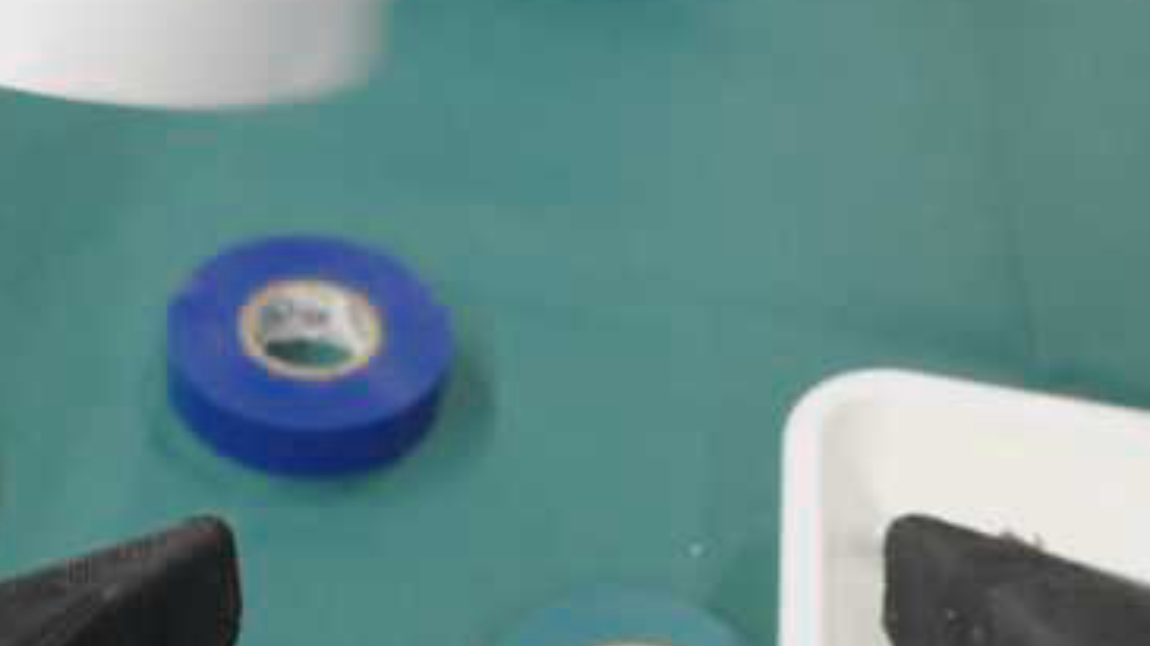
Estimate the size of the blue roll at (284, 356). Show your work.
Actual size ≈ 7.0 cm
Endpoints: (168, 356), (452, 356)
Size in pixels = 452 - 168 = 284 px
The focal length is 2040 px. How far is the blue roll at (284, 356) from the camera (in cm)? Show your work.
Depth = focal length × actual size / size in pixels = 2040 × 7.0 / 284 = 50.3 cm
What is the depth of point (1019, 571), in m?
0.132
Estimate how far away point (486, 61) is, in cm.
63.5
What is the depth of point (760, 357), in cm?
56.1
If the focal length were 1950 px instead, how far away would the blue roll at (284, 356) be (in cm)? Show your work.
Depth = focal length × actual size / size in pixels = 1950 × 7.0 / 284 = 48.1 cm
